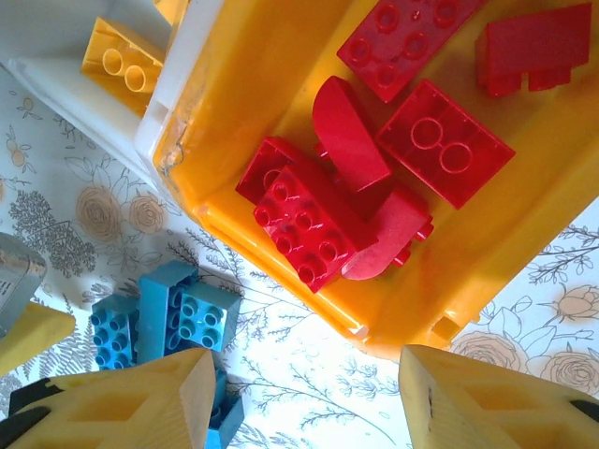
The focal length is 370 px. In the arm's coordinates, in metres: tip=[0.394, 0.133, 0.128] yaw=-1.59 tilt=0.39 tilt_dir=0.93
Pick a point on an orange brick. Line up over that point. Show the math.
Orange brick: pixel (117, 56)
Spot straight below the gripper: (359, 265)
Offset right in the picture ~ -0.129 m
Offset up in the picture ~ 0.102 m
Picture right, in the arm's axes = (cos(yaw), sin(yaw)) = (cos(-1.59), sin(-1.59)) = (-0.019, -1.000)
Picture up, in the arm's axes = (-sin(yaw), cos(yaw)) = (1.000, -0.019)
Move = offset right * picture right + offset up * picture up = -0.129 * (-0.019, -1.000) + 0.102 * (1.000, -0.019) = (0.104, 0.127) m
Target = tip + move = (0.394, 0.133) + (0.104, 0.127) = (0.498, 0.260) m
Length of the move = sqrt(0.104**2 + 0.127**2) = 0.164 m
Lined up before the move (within 0.02 m)? 0.164 >= 0.02, so no
